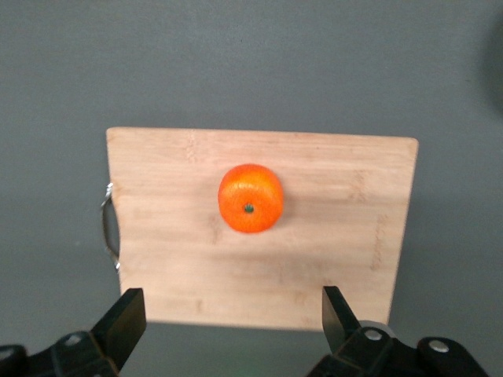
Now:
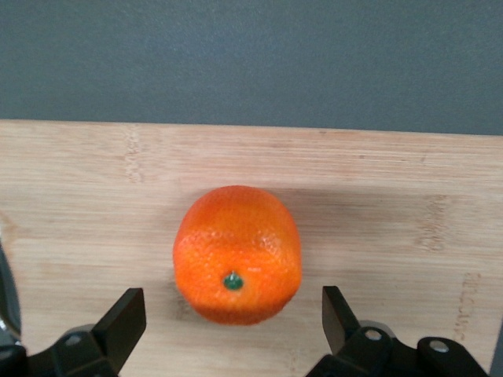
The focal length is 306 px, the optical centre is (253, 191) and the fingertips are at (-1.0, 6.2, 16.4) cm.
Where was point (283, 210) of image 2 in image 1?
[274, 176]
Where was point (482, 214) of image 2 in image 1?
[386, 181]
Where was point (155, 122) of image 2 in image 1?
[203, 128]
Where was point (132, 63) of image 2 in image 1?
[189, 94]
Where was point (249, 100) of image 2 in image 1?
[255, 116]
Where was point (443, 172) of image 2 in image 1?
[363, 157]
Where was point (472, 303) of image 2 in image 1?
[383, 233]
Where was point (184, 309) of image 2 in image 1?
[217, 238]
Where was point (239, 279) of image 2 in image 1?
[252, 207]
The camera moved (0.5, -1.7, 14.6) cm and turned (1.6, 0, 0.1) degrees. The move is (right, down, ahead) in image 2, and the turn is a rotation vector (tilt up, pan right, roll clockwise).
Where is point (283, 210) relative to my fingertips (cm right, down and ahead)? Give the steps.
Same point in image 1: (274, 176)
Lens distortion: small, but the point shifts too little to triangulate reliably
Depth ≈ 15.8 cm
Right of the camera = (x - centre x) × depth / focal length = (283 - 253) × 15.8 / 306 = 1.5 cm
Down from the camera = (y - centre y) × depth / focal length = (210 - 191) × 15.8 / 306 = 1.0 cm
Offset = (right, down, depth) - fingertips = (1.5, 1.0, 15.8) - (-1.0, 6.2, 16.4) = (2.5, -5.2, -0.6) cm
Would the fingertips close on that exact spot? no
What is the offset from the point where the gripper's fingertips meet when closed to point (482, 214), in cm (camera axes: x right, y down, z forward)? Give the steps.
Same point in image 1: (386, 181)
Lens distortion: small
Corrected for the turn = (386, 181) rotated by (-1.6, 0, -0.1) degrees = (386, 189)
Parallax in x = 386 - 482 = -96 px
Pixels from centre = 386 - 253 = 133 px
Depth = (focal length × move right - pixels from centre × move ahead) / parallax = (306 × 0.5 - 133 × 14.6) / (-96) = (153 - 1941.8) / (-96) = -1788.8 / (-96) = 18.6 cm
Right of the camera ≈ 14.1 cm
Down from the camera ≈ 1.4 cm
Offset = (right, down, depth) - fingertips = (14.1, 1.4, 18.6) - (-1.0, 6.2, 16.4) = (15.1, -4.8, 2.2) cm
Would the fingertips close on that exact spot? no
